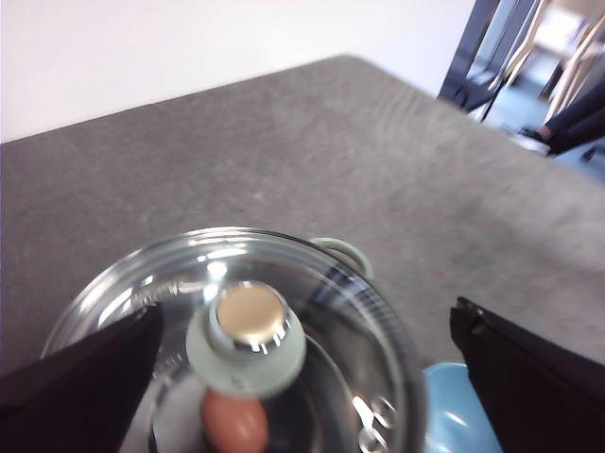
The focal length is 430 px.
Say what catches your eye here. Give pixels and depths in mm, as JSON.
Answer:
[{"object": "lid", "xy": [285, 274], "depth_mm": 366}]

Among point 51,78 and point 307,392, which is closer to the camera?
point 307,392

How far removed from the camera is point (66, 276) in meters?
0.463

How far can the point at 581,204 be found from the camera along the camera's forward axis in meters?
0.735

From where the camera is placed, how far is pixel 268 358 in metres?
0.256

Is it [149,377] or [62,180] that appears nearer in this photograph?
[149,377]

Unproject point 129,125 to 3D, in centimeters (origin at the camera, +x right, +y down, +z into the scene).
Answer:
(-28.1, -16.0, 67.5)

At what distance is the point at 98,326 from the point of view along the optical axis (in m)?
0.288

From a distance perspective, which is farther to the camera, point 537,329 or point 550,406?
point 537,329

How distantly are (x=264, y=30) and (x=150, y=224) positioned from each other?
472mm

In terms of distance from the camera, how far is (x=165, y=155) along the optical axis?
0.638 m

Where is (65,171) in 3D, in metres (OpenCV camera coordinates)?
(-0.326, -0.075, 0.577)

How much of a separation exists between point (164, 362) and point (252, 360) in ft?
0.379

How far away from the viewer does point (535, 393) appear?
94 millimetres

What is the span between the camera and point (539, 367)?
0.301ft

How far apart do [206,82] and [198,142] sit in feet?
0.590

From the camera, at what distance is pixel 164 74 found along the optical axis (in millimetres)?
717

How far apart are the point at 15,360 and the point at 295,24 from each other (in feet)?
2.441
